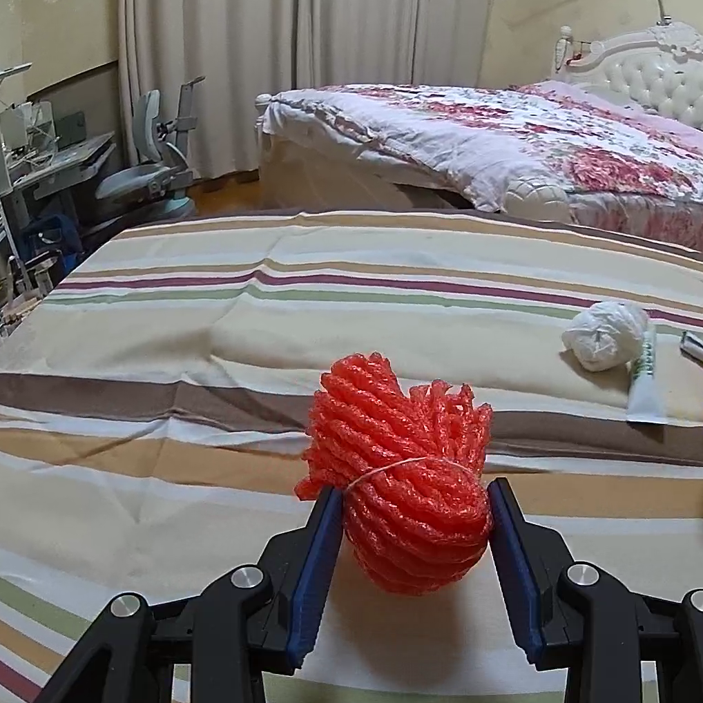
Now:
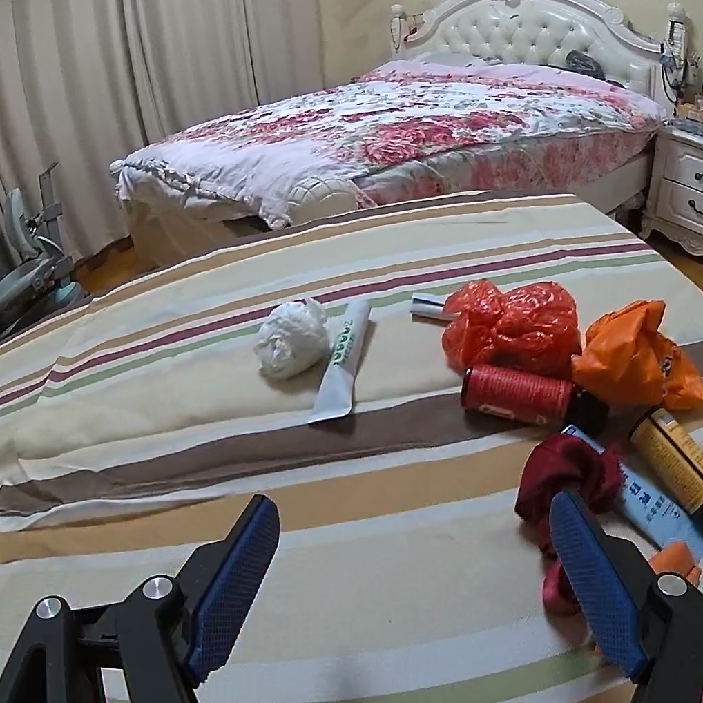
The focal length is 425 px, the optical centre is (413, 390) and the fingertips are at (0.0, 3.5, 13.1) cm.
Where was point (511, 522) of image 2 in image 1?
out of view
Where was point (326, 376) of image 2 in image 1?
[638, 383]
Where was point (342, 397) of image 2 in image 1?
[659, 406]
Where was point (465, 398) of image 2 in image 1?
out of view
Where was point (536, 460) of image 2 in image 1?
out of view
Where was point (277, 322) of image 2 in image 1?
[606, 318]
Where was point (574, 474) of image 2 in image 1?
out of view
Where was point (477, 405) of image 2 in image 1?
out of view
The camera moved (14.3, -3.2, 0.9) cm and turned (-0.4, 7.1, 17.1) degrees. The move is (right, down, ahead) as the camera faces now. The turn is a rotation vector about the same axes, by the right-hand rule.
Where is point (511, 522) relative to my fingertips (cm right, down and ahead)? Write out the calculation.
In image 1: out of view, so can't triangulate
Estimated depth ≈ 17.0 cm
Right of the camera ≈ 4.1 cm
Down from the camera ≈ 5.6 cm
Offset = (right, down, depth) - fingertips = (4.1, 5.6, 17.0) - (0.0, 3.5, 13.1) = (4.1, 2.1, 3.9) cm
Would the fingertips close on that exact spot? no
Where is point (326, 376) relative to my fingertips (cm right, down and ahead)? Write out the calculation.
In image 1: (638, 383)
Lens distortion: too large to triangulate
Estimated depth ≈ 22.5 cm
Right of the camera = (x - centre x) × depth / focal length = (326 - 413) × 22.5 / 425 = -4.6 cm
Down from the camera = (y - centre y) × depth / focal length = (376 - 390) × 22.5 / 425 = -0.7 cm
Offset = (right, down, depth) - fingertips = (-4.6, -0.7, 22.5) - (0.0, 3.5, 13.1) = (-4.6, -4.2, 9.4) cm
Would the fingertips close on that exact spot? no
